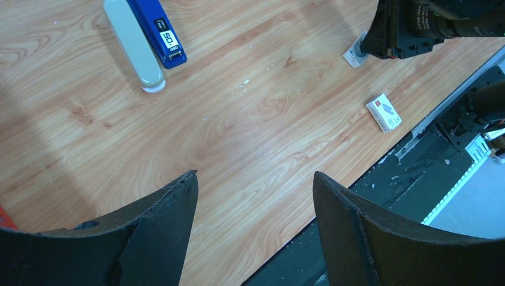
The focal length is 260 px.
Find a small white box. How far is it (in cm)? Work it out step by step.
Pixel: (381, 108)
Edges: (374, 99), (394, 128)
Span in pixels = sqrt((394 - 374)^2 + (128 - 99)^2) = 35 px
Real span ≈ 5.4 cm
Distance from the camera = focal length * real span / span in pixels = 260 * 5.4 / 35 = 40.1 cm
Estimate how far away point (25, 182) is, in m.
0.28
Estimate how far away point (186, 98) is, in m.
0.34
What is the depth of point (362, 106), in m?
0.41
